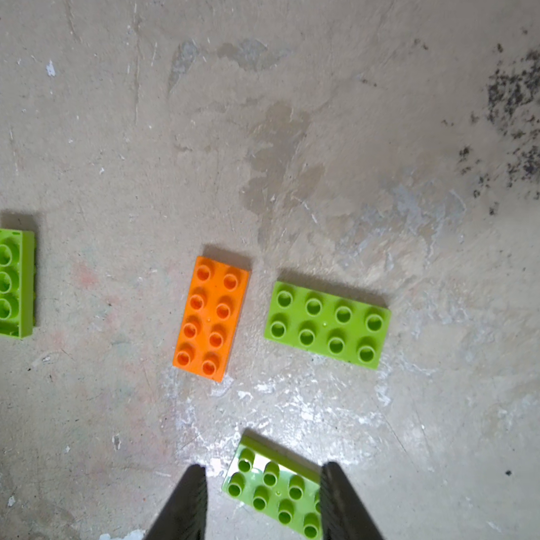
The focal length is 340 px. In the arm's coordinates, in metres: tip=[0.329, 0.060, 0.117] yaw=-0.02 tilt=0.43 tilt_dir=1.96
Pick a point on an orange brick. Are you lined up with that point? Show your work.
Orange brick: at (216, 293)
Where the gripper would land: (295, 367)
Error right in the picture ≈ -0.045 m
Error up in the picture ≈ 0.041 m
Picture right, in the arm's axes = (cos(yaw), sin(yaw)) = (cos(-0.02), sin(-0.02)) = (1.000, -0.020)
Picture up, in the arm's axes = (-sin(yaw), cos(yaw)) = (0.020, 1.000)
Move = error right × picture right + error up × picture up = -0.045 × (1.000, -0.020) + 0.041 × (0.020, 1.000) = (-0.044, 0.042) m
Target = tip + move = (0.329, 0.060) + (-0.044, 0.042) = (0.285, 0.102) m
Distance to move = √((-0.044)² + 0.042²) = 0.061 m
Lined up (within 0.02 m)? 0.061 ≥ 0.02, so no
